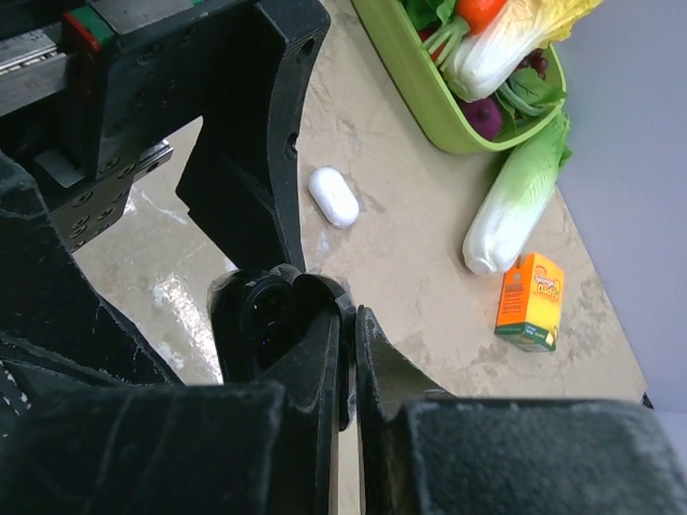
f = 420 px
1. Which is closer to where the photo was taken from, the white oval case at (333, 196) or the spot at (253, 56)?
the spot at (253, 56)
2. Please verify whether the lens is less than 0.81 metres from the spot at (342, 276). Reply YES or NO.
YES
3. From where this photo was taken, how far away is the spot at (499, 105)?
0.561 metres
4. Which of the spot at (490, 433) and the spot at (45, 20) is at the greater distance from the camera?
the spot at (45, 20)
5. Along the viewing direction, how far away is the spot at (307, 196)?
0.450 metres
6. Along the viewing direction, how far away is the spot at (218, 290)?
0.137 metres
